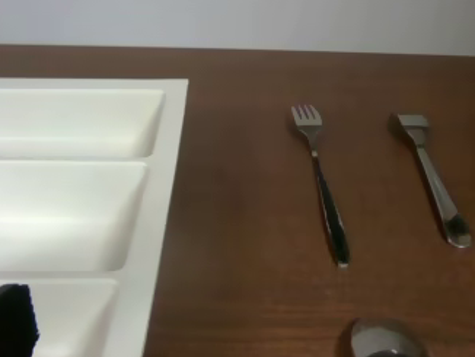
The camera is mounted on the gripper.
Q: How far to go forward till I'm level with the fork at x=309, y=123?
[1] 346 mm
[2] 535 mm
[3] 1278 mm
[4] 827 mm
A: [1]
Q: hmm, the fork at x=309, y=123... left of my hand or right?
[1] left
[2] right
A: [2]
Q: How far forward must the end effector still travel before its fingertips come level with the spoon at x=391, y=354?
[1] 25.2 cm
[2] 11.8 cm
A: [2]
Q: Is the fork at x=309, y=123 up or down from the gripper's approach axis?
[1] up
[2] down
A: [2]
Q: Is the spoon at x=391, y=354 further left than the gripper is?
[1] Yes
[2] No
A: [2]
